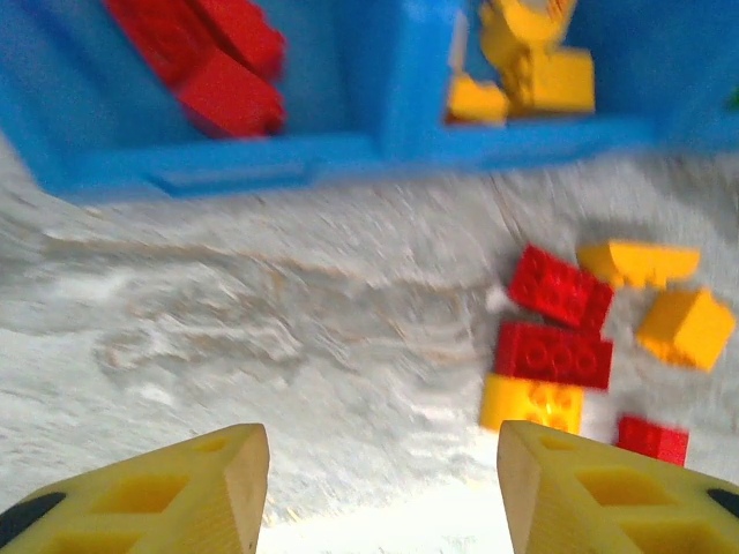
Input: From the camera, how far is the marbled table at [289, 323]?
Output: The depth is 25.0 centimetres.
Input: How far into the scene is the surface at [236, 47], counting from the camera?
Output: It's about 21.8 centimetres away.
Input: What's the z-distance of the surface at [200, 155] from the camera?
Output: That's 19.1 centimetres.
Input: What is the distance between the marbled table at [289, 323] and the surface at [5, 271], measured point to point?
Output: Around 14.2 centimetres.
